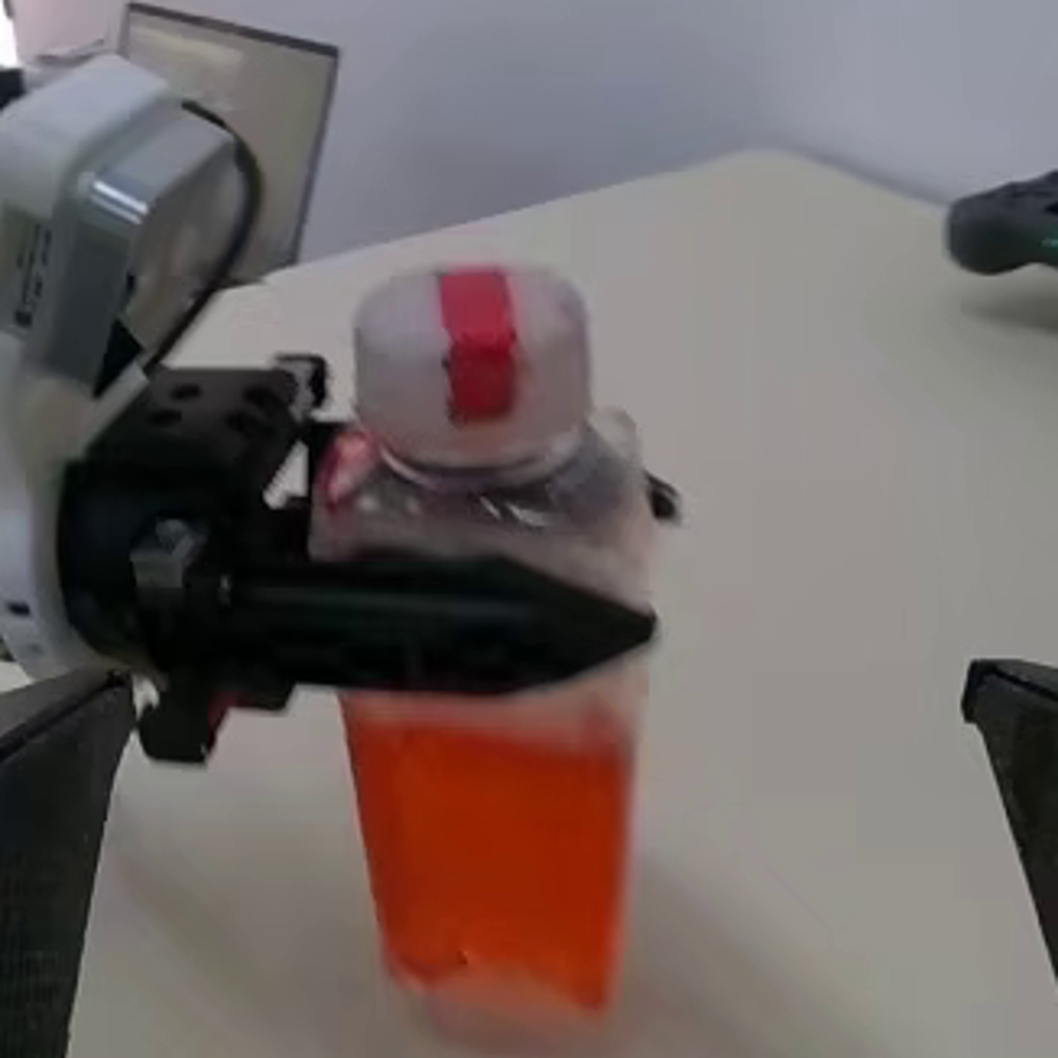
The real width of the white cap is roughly 0.04 m.
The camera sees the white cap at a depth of 0.20 m.
